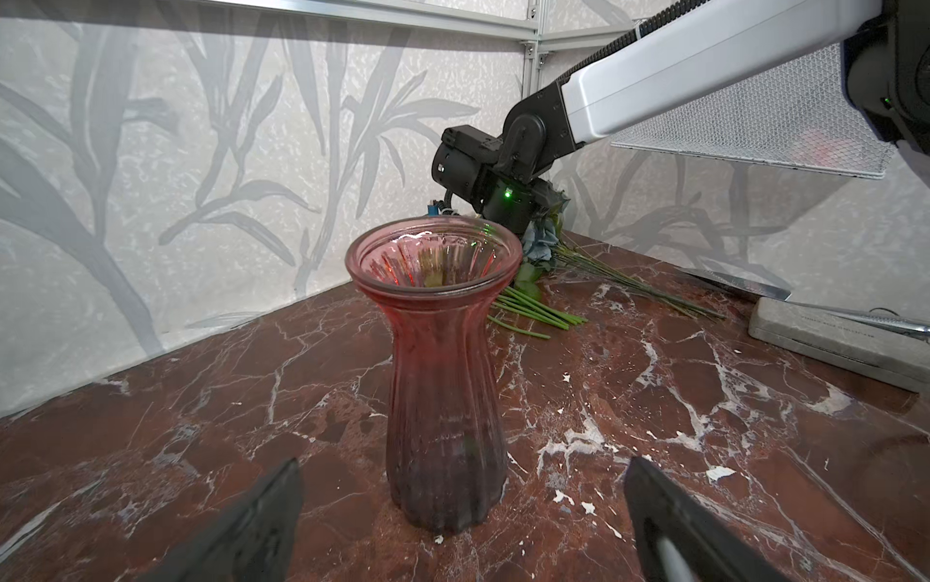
So if I just push forward from here, do I pass within 1 centimeter of the vase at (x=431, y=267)? Reply YES or NO.

NO

Compute the depth of the vase in camera coordinates. Answer in a sentence.

From the look of it, the vase is 22.5 centimeters from the camera.

